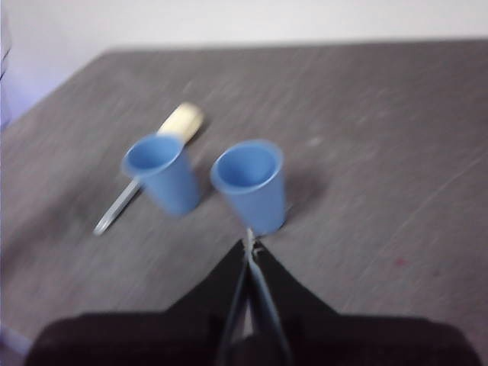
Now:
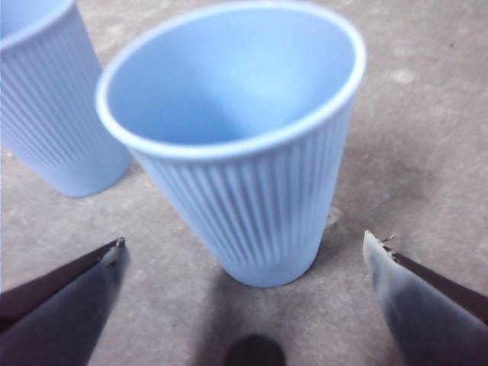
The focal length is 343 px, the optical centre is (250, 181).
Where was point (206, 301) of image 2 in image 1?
hidden
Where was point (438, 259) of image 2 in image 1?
[326, 214]
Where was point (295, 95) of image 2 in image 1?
[268, 166]
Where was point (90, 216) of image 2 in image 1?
[190, 222]
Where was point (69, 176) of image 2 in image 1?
[181, 206]
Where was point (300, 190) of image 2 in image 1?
[272, 195]
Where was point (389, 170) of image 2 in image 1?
[309, 184]
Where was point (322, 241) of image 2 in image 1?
[286, 215]
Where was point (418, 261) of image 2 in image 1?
[320, 215]
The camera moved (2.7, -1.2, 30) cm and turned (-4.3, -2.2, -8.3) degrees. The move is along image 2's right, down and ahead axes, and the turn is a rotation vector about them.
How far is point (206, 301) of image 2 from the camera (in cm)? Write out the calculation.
In image 1: hidden, so can't triangulate
Depth by eye ≈ 17.1 cm
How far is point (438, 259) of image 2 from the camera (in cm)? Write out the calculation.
In image 1: (326, 214)
Lens distortion: small
Corrected for the turn = (326, 214) rotated by (4.3, 2.2, 8.3) degrees = (336, 200)
Shift in x = 336 - 438 = -102 px
Pixels from centre = 336 - 250 = 86 px
Depth = (focal length * move right - pixels from centre * move ahead) / shift = (343 * 2.7 - 86 * 30) / (-102) = (926.1 - 2580) / (-102) = -1653.9 / (-102) = 16.2 cm
